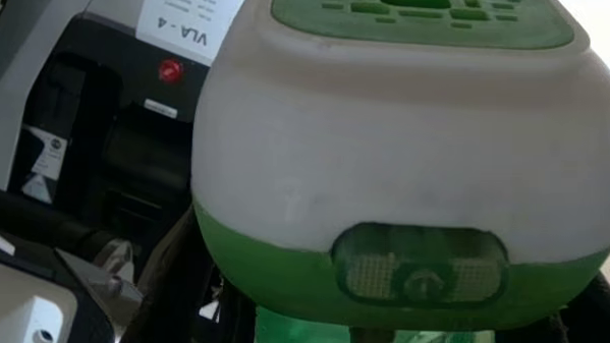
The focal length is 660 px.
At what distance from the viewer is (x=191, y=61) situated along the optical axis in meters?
0.793

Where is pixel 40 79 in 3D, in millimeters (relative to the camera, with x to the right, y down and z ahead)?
(-344, -118, 849)

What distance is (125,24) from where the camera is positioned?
798 millimetres

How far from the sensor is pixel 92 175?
90.5 cm

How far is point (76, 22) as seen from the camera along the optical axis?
80.8 centimetres

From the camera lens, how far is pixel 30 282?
1.220ft

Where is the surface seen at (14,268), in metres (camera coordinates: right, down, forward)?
(-0.172, 0.057, 0.382)

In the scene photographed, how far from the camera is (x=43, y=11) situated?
81.1 centimetres

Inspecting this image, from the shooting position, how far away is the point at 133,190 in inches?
35.47

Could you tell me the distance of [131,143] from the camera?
887 mm

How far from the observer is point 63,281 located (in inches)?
15.08
